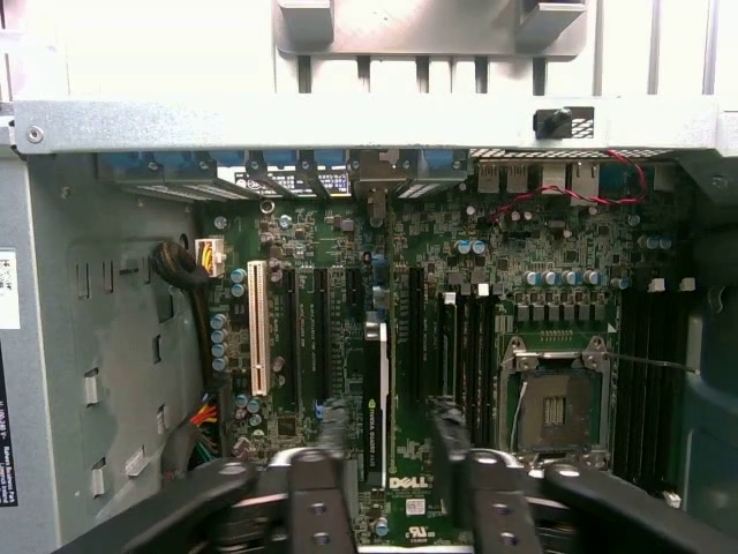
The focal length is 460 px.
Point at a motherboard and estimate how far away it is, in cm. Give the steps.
Pixel: (475, 294)
Edge pixels: (218, 372), (620, 342)
Size in the image = sqrt((620 - 218)^2 + (372 - 342)^2) = 403 px
Actual size ≈ 27.1 cm
Distance from the camera = focal length * actual size / size in the image = 460 * 27.1 / 403 = 30.9 cm
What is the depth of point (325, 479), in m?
0.10
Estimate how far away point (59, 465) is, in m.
0.16
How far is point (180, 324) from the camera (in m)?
0.27
